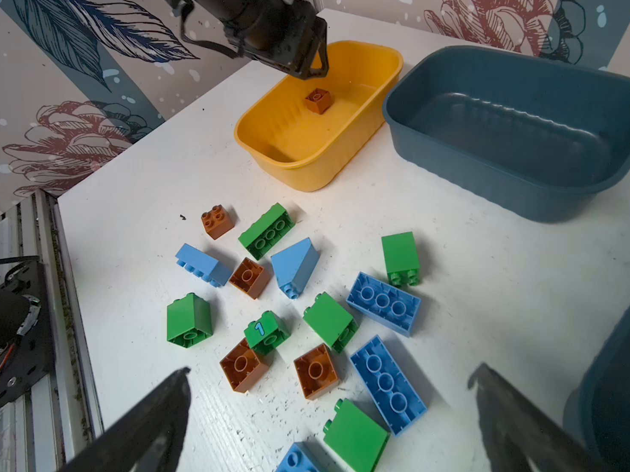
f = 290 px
If a cursor that belongs on the green brick near x=188, y=311 sat on the green lego near x=356, y=437 instead, which way would it be off, left or right?
Answer: Right
Scanning the image from left to right, would you reach the green brick near x=188, y=311 before or after the gripper?
Answer: Before
Discarding the one that sits lower in the picture, which of the green lego near x=356, y=437 or the green brick near x=188, y=311 is kept?
Answer: The green brick
